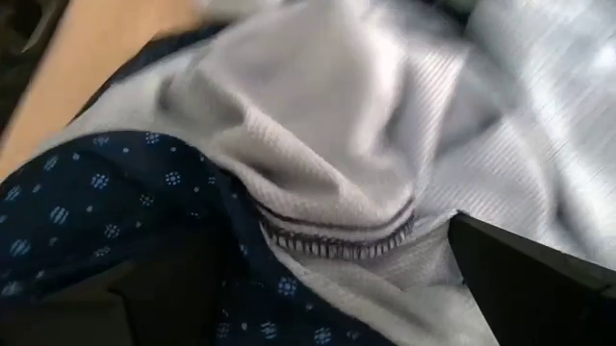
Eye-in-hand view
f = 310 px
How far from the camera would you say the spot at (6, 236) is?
around 3.6 in
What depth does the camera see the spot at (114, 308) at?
around 2.1 in
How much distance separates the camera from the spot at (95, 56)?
around 9.0 in
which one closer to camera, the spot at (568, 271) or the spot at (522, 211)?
the spot at (568, 271)
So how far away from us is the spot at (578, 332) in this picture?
around 2.4 in
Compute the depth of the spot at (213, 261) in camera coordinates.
around 3.7 in
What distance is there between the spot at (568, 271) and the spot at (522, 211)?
around 1.9 in
